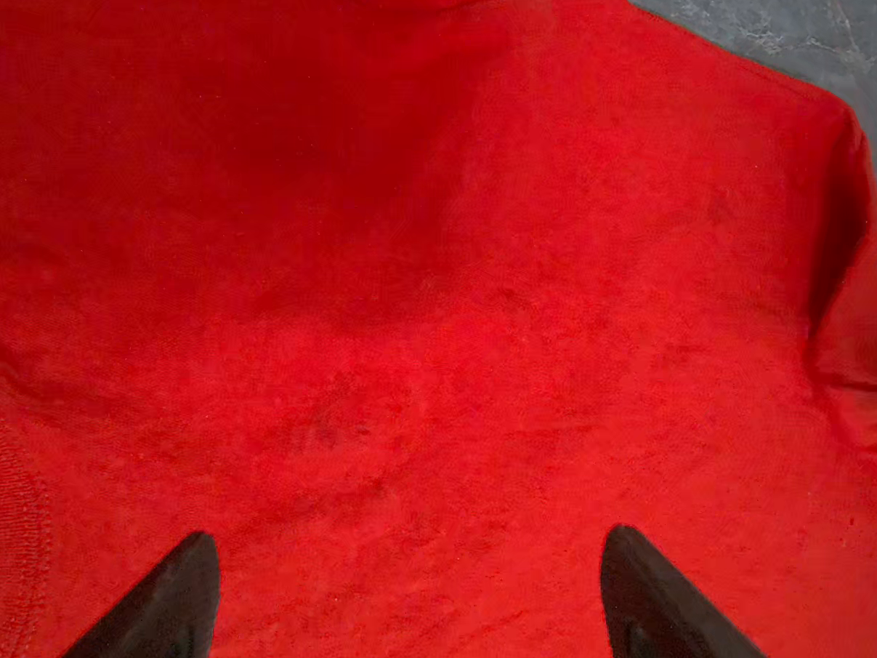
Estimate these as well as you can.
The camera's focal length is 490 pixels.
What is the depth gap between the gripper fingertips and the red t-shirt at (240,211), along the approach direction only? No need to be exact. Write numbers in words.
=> Nine centimetres
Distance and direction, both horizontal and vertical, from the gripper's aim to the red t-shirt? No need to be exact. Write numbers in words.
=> Left: five centimetres, then up: four centimetres
